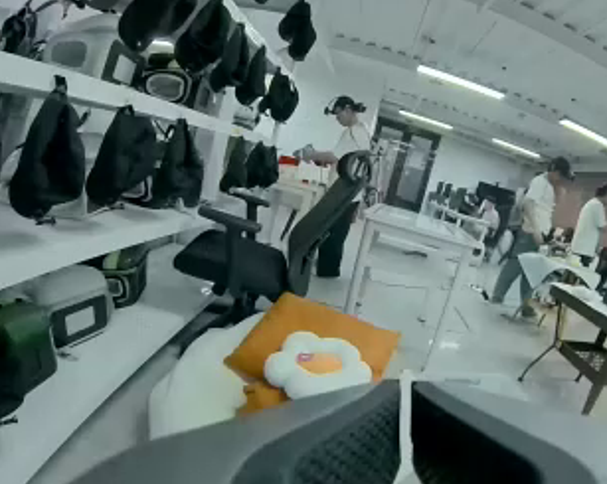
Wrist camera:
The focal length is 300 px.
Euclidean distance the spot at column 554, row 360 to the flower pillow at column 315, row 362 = 2.04 m.
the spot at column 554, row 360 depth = 1.66 m.
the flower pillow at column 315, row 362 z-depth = 0.91 m.
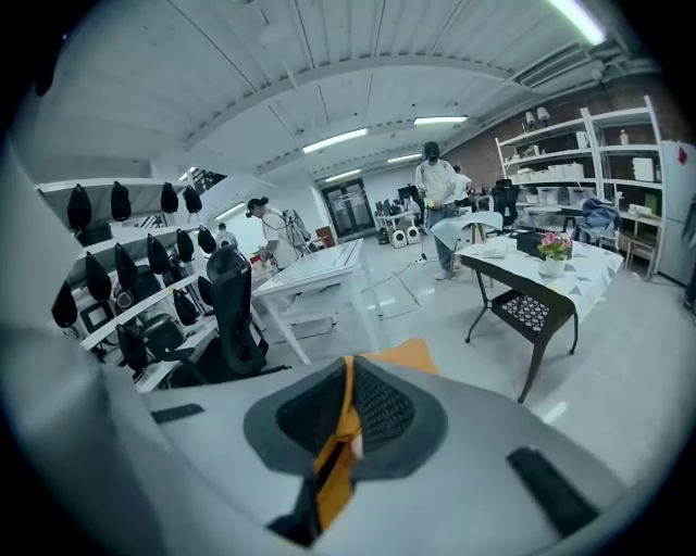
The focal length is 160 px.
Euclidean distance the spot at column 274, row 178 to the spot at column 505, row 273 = 5.28 m.
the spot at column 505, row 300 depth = 0.78 m.
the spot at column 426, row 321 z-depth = 1.36 m.
